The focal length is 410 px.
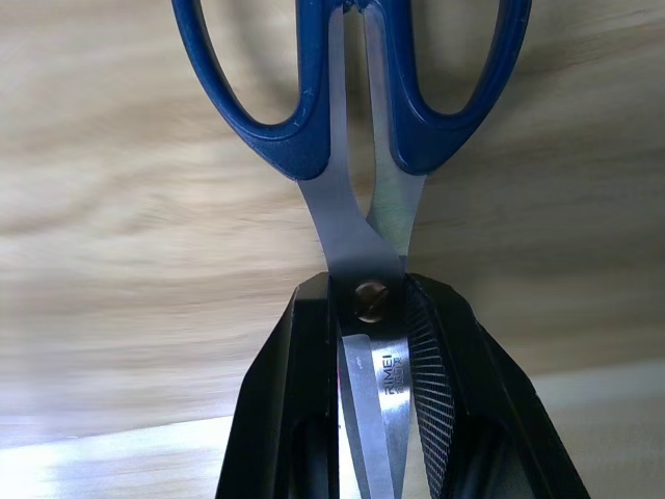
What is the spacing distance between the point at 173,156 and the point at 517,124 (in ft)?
0.324

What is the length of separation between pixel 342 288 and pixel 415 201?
26mm

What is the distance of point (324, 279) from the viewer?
3.64 inches

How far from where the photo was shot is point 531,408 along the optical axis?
2.46 inches

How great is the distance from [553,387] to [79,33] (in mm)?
174

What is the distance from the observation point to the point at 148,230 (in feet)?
0.409

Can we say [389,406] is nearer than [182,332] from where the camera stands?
Yes

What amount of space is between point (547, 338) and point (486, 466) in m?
0.064

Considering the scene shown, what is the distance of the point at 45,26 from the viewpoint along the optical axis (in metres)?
0.123

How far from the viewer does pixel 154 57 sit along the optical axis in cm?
12.1

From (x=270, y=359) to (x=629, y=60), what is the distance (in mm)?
121

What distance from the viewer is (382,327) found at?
0.096m

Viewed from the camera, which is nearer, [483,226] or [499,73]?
[499,73]

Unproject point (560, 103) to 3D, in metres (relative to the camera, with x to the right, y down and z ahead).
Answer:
(0.062, -0.040, 0.110)

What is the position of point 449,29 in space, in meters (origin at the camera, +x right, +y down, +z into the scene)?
(0.031, -0.059, 0.107)

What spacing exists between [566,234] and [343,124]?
71 millimetres

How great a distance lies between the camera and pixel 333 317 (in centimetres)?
7.9

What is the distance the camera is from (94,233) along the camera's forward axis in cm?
12.6

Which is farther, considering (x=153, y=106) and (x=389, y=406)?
(x=153, y=106)

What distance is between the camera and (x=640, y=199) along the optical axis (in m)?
0.111

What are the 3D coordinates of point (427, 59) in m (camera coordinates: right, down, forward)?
(0.025, -0.051, 0.107)
